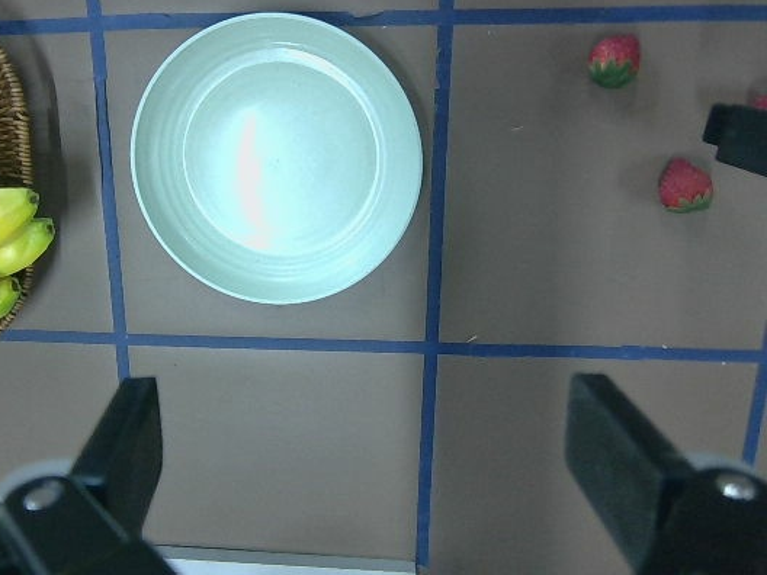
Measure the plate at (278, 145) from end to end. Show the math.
Physical span ~ 19.8 cm
Endpoints: (131, 158), (421, 158)
Span in pixels = 421 - 131 = 290 px
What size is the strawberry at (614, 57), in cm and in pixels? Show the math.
Physical span ~ 3.2 cm
Endpoints: (614, 37), (614, 87)
Span in pixels = 87 - 37 = 50 px
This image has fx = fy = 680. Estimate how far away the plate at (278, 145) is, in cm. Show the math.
Depth = focal length * physical span / span in pixels = 680 * 19.8 / 290 = 46.4 cm
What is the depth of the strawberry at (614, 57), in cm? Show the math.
Depth = focal length * physical span / span in pixels = 680 * 3.2 / 50 = 43.5 cm
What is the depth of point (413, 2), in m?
0.448
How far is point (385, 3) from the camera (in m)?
0.449
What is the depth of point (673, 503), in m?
0.103
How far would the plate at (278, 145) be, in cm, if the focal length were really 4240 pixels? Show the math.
Depth = focal length * physical span / span in pixels = 4240 * 19.8 / 290 = 289.5 cm
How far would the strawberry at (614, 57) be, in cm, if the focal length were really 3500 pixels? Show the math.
Depth = focal length * physical span / span in pixels = 3500 * 3.2 / 50 = 224.0 cm
